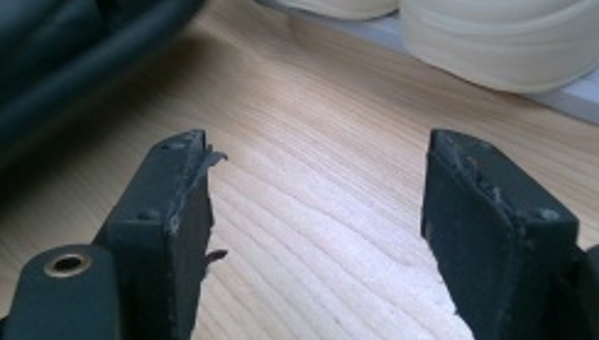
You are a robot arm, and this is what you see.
Give me the range from the camera to pixel (590, 174). [inches] Answer in a sentence.
The z-distance from the camera to pixel (590, 174) is 8.2 inches.
Is pixel (551, 101) nearer to the point the photo was taken from than pixel (370, 18)? Yes or no?
yes
How far apart are pixel (370, 18) and the held sandal at (3, 59) in real space, point to point in inches? Answer in a sentence.
The estimated distance from the held sandal at (3, 59) to pixel (370, 18) is 6.7 inches.
Relative to the camera, is pixel (116, 6) nearer than the held sandal at (3, 59)? Yes or no?
no
is pixel (487, 226) closer than 6 inches to the camera
Yes or no?
yes
